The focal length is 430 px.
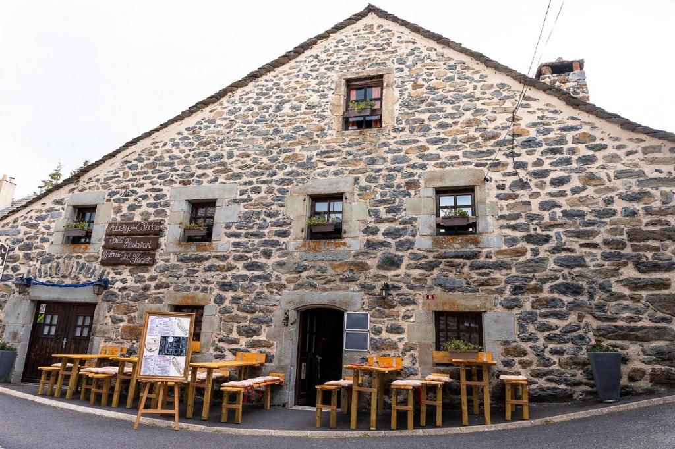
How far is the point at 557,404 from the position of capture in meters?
5.52

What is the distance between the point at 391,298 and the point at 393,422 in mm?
1880

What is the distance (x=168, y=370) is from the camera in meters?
5.02

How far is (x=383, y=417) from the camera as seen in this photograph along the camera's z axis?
5695 millimetres

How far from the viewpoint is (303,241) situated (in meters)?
7.10

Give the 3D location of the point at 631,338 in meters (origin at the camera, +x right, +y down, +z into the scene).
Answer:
(3.81, 1.48, 5.58)

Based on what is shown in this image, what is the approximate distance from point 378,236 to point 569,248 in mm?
2732

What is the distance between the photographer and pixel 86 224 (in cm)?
858

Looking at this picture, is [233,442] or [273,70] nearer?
[233,442]

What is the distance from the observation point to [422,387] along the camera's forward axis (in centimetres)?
541

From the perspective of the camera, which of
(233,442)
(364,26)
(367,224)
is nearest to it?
(233,442)

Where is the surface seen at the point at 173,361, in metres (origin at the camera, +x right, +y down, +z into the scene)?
(-1.94, 1.62, 5.06)

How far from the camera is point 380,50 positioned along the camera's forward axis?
315 inches

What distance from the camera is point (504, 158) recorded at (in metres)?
6.71

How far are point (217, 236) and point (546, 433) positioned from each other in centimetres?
565

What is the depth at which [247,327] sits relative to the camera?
273 inches

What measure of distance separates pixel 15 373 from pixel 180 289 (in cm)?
346

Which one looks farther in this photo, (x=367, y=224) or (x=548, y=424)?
(x=367, y=224)

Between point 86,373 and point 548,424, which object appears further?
point 86,373

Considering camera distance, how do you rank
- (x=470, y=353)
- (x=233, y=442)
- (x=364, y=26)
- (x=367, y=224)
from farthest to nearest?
(x=364, y=26)
(x=367, y=224)
(x=470, y=353)
(x=233, y=442)

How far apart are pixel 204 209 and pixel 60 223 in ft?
9.93

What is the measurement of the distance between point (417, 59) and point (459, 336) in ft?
15.8

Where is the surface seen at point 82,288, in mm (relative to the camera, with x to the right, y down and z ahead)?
(-4722, 1176, 7949)
